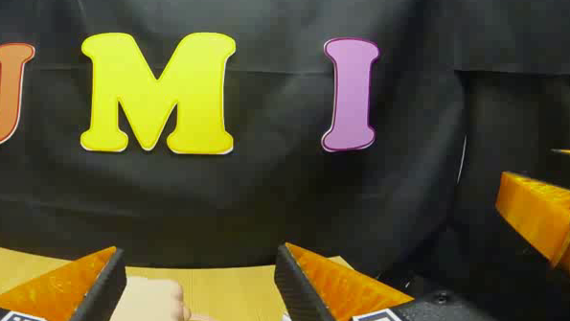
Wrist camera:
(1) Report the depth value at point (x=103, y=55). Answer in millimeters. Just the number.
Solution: 502
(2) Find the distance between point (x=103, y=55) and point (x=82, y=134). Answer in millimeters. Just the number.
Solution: 198
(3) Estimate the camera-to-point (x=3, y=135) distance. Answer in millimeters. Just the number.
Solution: 455
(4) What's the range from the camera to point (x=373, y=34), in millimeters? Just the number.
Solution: 673
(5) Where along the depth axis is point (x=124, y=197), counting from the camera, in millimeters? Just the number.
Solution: 568
